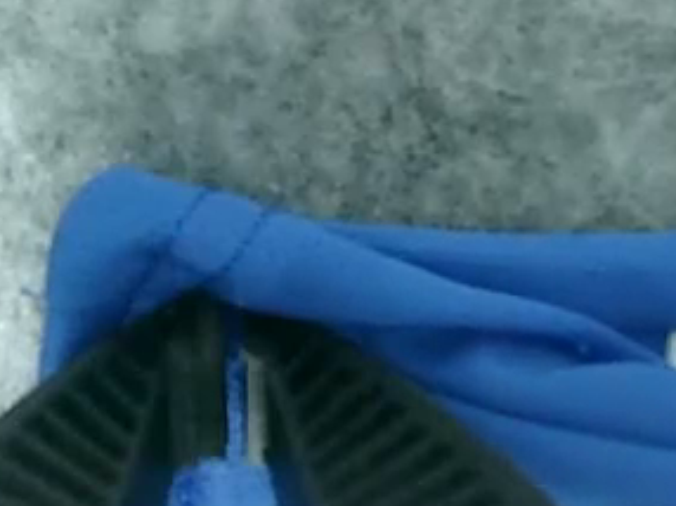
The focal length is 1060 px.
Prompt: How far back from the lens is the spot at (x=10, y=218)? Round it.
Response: Seen from the camera, the spot at (x=10, y=218) lies at a depth of 12 cm.

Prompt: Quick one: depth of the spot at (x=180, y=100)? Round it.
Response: From where the picture was taken, the spot at (x=180, y=100) is about 12 cm away.

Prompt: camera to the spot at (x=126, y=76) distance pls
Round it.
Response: The camera sees the spot at (x=126, y=76) at a depth of 12 cm.

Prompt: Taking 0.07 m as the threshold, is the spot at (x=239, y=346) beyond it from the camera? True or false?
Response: True.

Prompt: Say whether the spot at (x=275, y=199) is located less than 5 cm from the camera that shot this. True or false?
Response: False.

